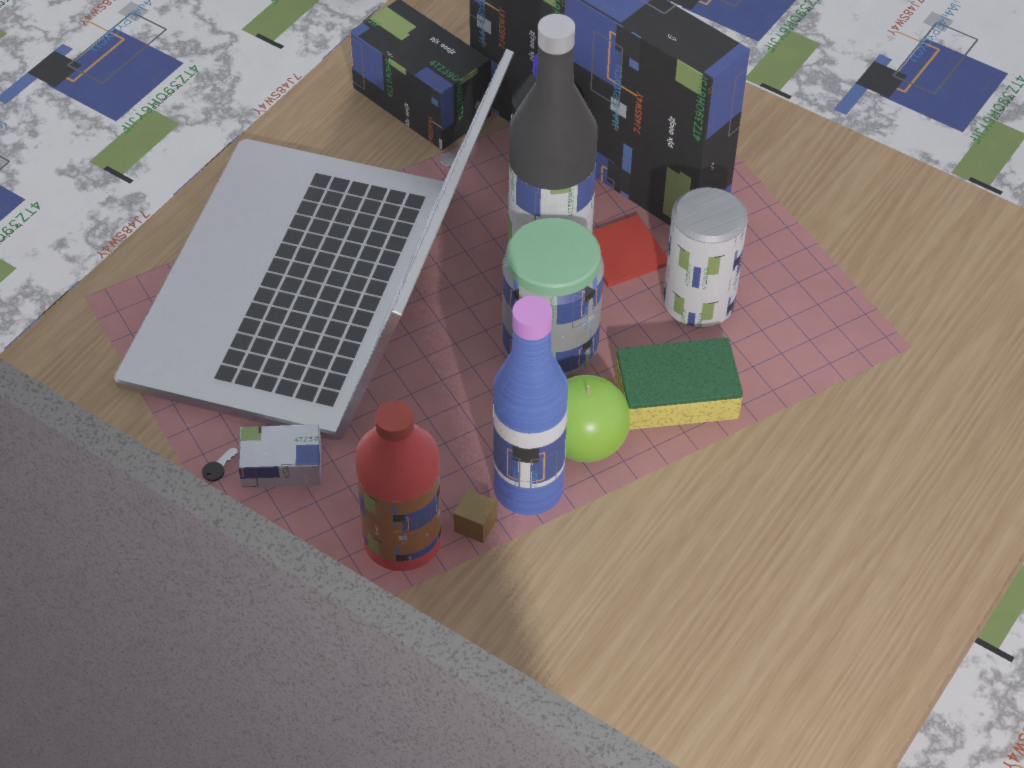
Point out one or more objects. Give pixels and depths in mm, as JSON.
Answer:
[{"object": "box", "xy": [419, 72], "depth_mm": 1875}, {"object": "tile", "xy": [628, 251], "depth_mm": 1827}]

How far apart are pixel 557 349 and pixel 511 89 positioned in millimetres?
328

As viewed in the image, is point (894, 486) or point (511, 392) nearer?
point (511, 392)

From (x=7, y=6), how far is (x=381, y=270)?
63.92 inches

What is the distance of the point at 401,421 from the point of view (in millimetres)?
1499

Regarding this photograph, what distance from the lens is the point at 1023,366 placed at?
175.2 cm

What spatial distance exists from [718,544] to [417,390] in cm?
30.3

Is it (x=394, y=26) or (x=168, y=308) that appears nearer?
(x=168, y=308)

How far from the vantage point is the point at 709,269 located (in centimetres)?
171.0

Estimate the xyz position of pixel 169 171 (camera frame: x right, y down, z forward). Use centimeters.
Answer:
(-51.7, -32.1, 294.6)

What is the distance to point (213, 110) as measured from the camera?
3.028 metres

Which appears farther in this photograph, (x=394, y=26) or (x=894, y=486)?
(x=394, y=26)

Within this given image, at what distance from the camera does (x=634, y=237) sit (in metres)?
1.838

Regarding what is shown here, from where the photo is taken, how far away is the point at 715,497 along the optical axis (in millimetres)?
1662

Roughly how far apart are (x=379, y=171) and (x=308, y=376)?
25.9cm

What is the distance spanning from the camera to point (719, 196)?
1712 mm

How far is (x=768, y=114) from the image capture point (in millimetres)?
1951

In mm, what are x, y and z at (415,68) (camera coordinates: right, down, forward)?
(-93, -304, 1878)
